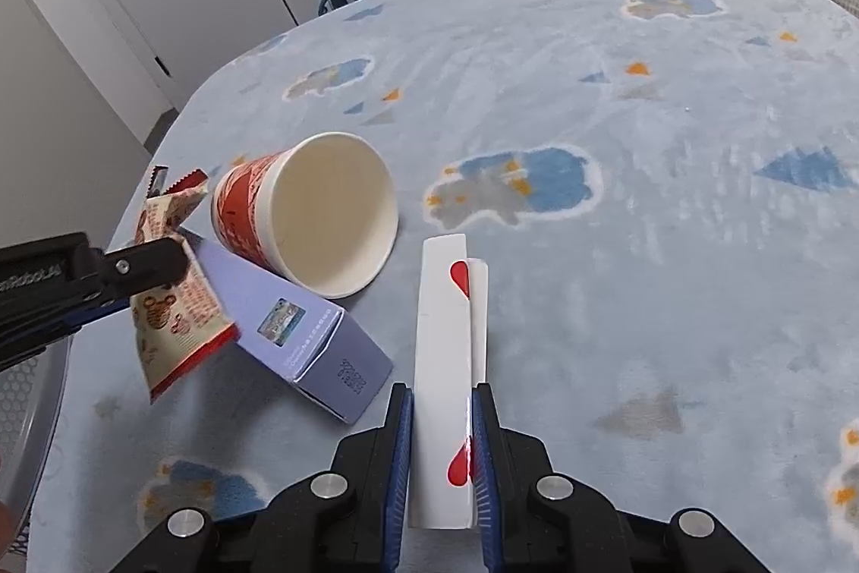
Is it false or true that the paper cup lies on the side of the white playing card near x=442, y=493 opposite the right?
True.
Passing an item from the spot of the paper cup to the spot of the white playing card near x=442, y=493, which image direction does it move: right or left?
Right.
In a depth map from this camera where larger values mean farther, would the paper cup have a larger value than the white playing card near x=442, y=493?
Yes.
